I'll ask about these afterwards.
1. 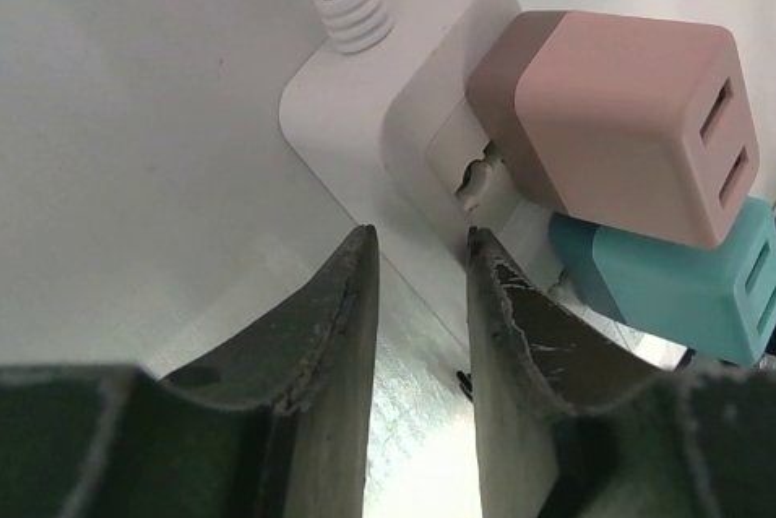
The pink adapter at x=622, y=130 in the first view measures 2.2 inches across.
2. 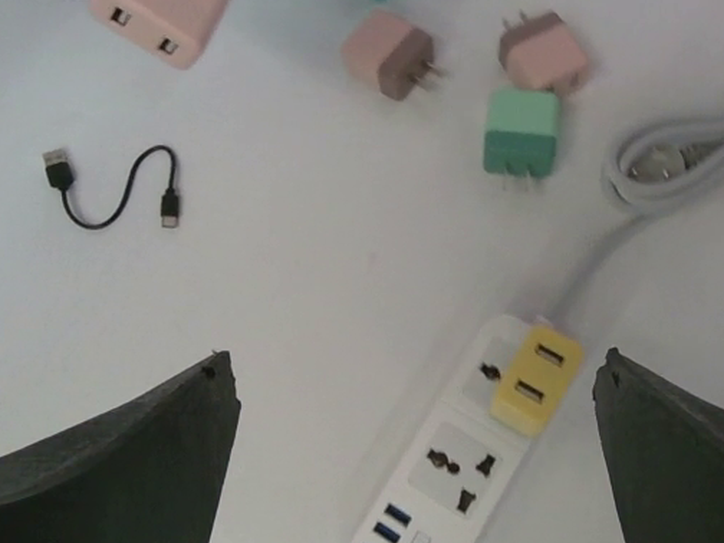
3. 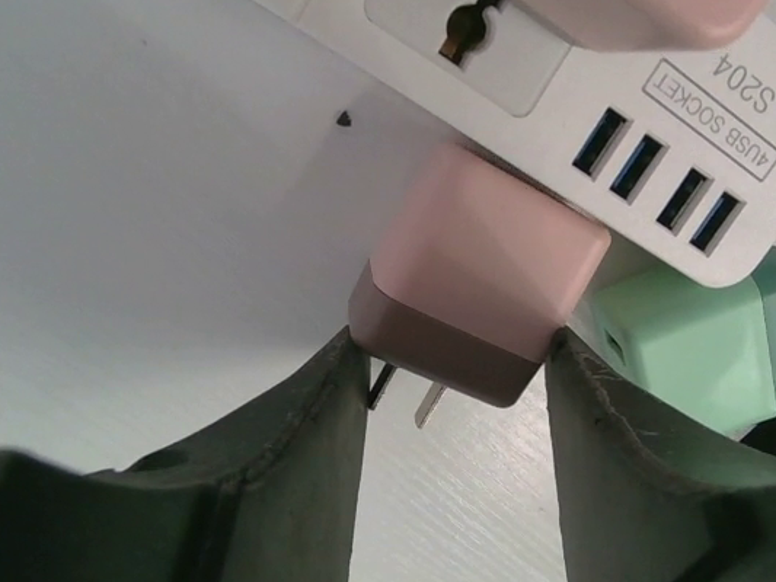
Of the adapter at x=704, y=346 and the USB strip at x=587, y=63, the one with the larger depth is the adapter.
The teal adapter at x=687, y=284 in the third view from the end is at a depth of 5.7 inches.
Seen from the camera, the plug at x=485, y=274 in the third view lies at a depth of 4.8 inches.
